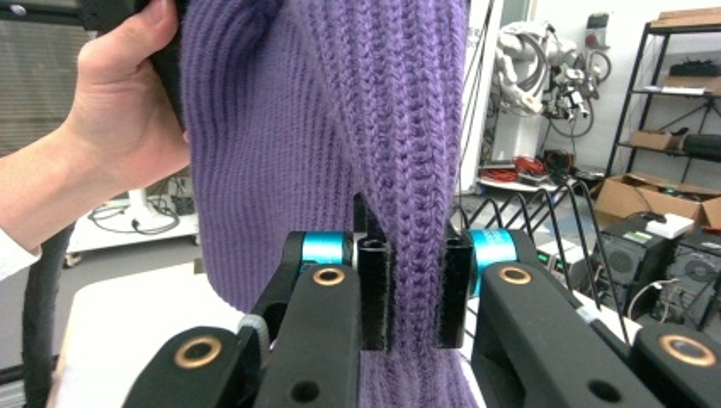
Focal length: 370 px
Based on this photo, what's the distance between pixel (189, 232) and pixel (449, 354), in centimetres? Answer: Around 204.8 cm, point to point.
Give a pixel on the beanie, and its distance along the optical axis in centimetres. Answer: (340, 109), 8.7 cm
